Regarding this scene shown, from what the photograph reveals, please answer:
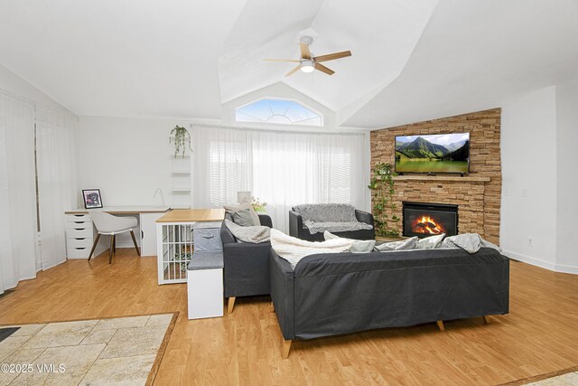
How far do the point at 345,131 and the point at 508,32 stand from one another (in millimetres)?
3801

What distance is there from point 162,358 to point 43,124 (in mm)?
3934

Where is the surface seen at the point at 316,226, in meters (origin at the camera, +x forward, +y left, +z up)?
(5.36, -0.51, -0.61)

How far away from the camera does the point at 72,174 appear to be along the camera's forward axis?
488 cm

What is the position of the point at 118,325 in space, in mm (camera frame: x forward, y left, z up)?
(2566, 1497, -1167)

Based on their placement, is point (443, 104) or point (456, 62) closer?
point (456, 62)

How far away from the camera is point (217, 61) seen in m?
3.67

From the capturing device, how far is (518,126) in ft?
15.3

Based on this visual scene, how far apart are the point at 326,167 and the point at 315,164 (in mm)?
268

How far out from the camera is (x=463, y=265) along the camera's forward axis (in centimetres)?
238

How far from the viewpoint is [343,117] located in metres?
6.07

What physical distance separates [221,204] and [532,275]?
512cm

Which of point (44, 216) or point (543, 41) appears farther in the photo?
point (44, 216)

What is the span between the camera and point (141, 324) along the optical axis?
2.58 meters

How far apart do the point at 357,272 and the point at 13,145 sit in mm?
4221

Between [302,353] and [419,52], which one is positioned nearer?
[302,353]

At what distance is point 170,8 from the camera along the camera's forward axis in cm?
270

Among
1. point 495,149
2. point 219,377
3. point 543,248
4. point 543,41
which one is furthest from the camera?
point 495,149

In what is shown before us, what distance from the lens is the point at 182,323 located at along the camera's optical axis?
2654 millimetres

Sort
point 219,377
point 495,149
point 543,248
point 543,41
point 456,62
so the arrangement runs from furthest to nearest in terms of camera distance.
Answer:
1. point 495,149
2. point 543,248
3. point 456,62
4. point 543,41
5. point 219,377

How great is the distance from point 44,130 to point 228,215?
2.90 metres

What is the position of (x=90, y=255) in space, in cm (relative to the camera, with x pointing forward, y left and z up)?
(460, 312, -98)

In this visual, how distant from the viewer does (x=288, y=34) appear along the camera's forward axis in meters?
4.34
